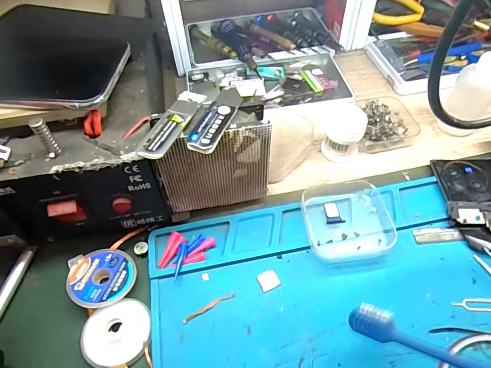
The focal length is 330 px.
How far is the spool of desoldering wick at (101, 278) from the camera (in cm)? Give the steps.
Edges: (66, 278), (136, 278)
Real size across the line of sight: about 5.0 cm
Apparent size = 136 - 66 = 70 px
Distance = focal length * real size / apparent size = 330 * 5.0 / 70 = 23.6 cm
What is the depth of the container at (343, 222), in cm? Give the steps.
Edges: (304, 222), (393, 222)
Real size across the line of sight: about 7.1 cm
Apparent size = 393 - 304 = 89 px
Distance = focal length * real size / apparent size = 330 * 7.1 / 89 = 26.3 cm
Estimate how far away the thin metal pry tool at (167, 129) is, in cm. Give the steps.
Edges: (196, 92), (145, 158)
Real size across the line of sight: about 5.4 cm
Apparent size = sqrt((196 - 145)^2 + (158 - 92)^2) = 83 px
Distance = focal length * real size / apparent size = 330 * 5.4 / 83 = 21.5 cm
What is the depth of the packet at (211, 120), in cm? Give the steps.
Edges: (234, 87), (195, 151)
Real size across the line of sight: about 5.0 cm
Apparent size = sqrt((234 - 195)^2 + (151 - 87)^2) = 75 px
Distance = focal length * real size / apparent size = 330 * 5.0 / 75 = 22.0 cm
